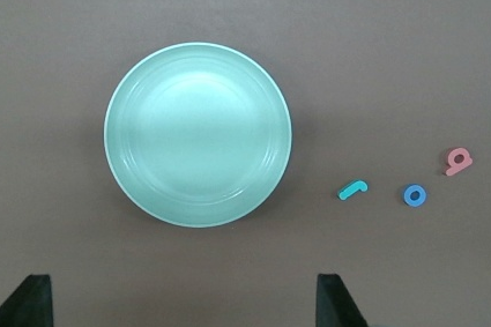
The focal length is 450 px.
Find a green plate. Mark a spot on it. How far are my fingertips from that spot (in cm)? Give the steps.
Where the fingertips would meet: at (185, 284), depth ≈ 16.4 cm
Green plate: at (199, 132), depth ≈ 49.5 cm
Forward = object depth − fingertip depth = 49.5 − 16.4 = 33.1 cm
Right of the fingertips ≈ -0.6 cm
Down from the fingertips ≈ -4.3 cm
Distance = √(forward² + right² + down²) = √(33.1² + (-0.6)² + (-4.3)²) = 33.4 cm
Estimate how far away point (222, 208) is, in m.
0.492
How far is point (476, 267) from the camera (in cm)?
51.8
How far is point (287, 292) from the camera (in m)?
0.523
